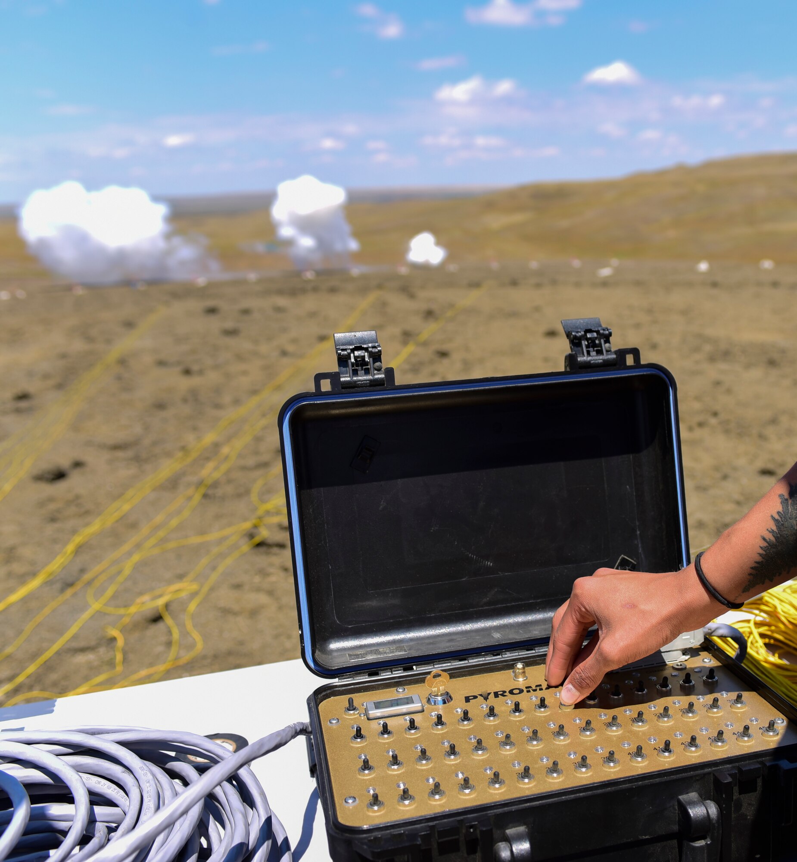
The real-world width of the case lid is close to 0.4m.
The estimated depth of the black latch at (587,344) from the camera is 1.2m.
